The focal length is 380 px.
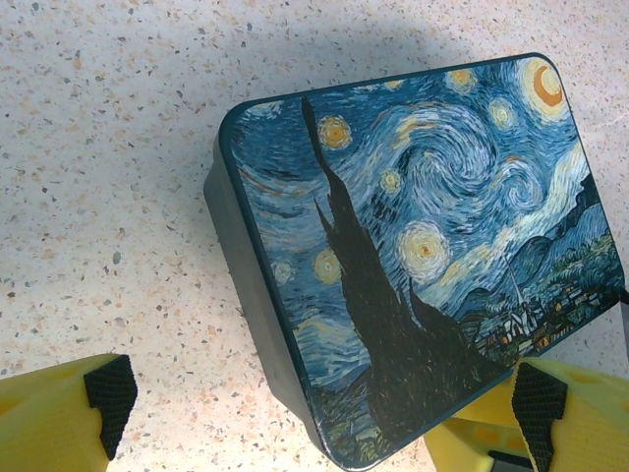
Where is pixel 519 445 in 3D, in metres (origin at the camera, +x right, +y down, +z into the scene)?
(0.086, 0.088, 0.158)

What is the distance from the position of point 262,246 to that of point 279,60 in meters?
0.137

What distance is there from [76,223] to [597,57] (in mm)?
414

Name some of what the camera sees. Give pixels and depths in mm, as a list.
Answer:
- box (423, 226): 145 mm

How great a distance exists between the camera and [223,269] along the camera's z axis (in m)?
0.189

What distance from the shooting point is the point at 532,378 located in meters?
0.085

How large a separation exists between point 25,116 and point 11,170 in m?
0.025

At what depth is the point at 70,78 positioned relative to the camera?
0.571 feet

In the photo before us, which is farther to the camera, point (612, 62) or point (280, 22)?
point (612, 62)

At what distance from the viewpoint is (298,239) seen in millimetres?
127

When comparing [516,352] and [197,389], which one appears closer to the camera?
[516,352]

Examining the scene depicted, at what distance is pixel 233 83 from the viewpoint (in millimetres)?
203

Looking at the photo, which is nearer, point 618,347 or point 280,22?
point 280,22

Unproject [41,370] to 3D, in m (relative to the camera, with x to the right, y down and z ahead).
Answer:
(-0.058, 0.028, 0.080)

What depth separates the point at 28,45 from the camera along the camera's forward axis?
16.9 centimetres

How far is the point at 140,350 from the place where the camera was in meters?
0.171

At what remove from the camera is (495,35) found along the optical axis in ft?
0.933

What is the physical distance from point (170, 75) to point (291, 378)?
157mm
